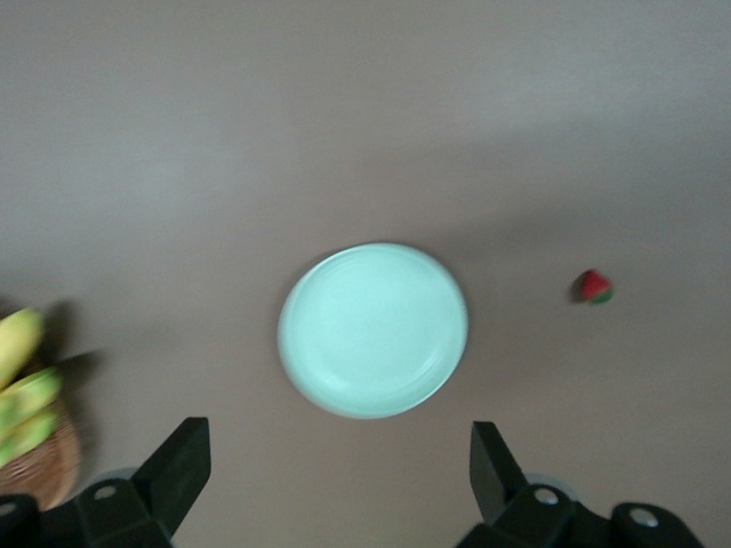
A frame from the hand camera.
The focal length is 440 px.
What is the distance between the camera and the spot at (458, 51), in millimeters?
436 millimeters.

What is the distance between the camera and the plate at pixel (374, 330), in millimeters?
500 millimeters.

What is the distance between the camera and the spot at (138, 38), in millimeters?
410 millimeters.

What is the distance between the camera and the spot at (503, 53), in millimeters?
440 millimeters.

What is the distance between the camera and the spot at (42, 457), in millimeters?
501 millimeters.

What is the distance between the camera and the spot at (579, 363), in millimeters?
536 millimeters.

